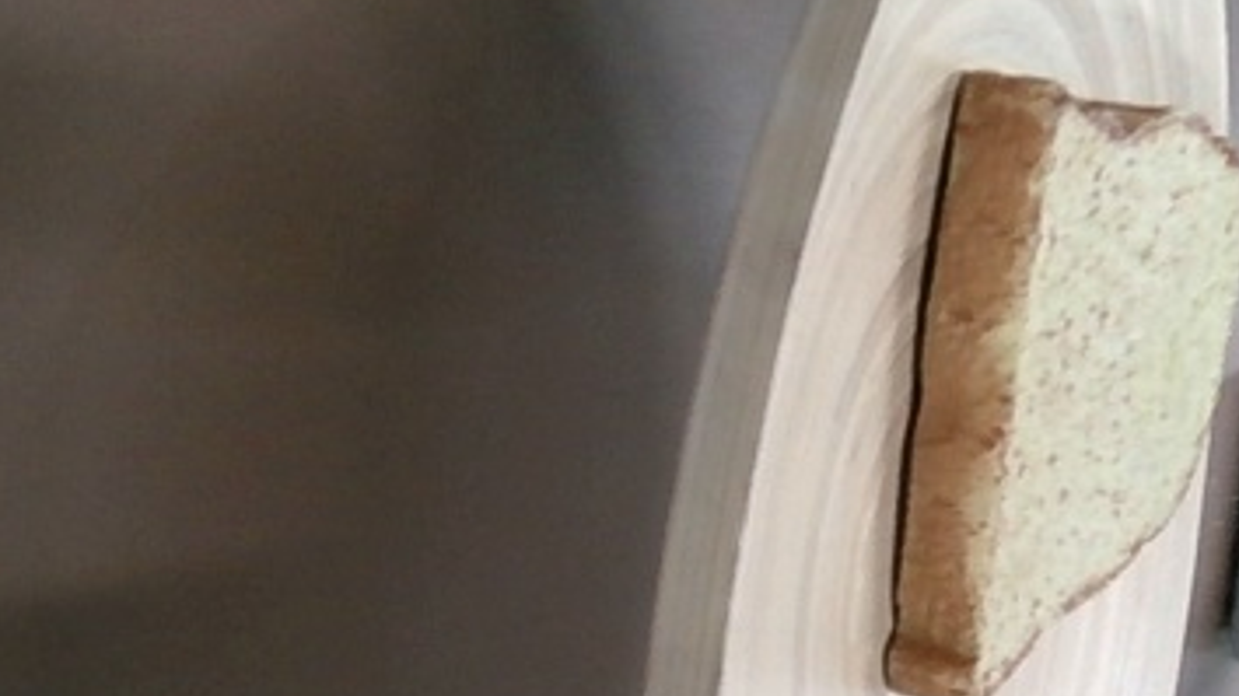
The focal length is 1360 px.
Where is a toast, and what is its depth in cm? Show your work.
Pixel: (1083, 372)
Edge pixels: (1014, 668), (1112, 103)
Size in pixels = √((1112 - 1014)² + (668 - 103)²) = 573 px
Actual size ≈ 10.9 cm
Distance from the camera = focal length × actual size / size in pixels = 1360 × 10.9 / 573 = 25.9 cm
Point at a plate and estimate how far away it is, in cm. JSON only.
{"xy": [838, 501], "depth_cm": 22.3}
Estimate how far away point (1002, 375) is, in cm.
23.9
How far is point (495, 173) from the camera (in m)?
0.295
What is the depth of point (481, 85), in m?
0.287
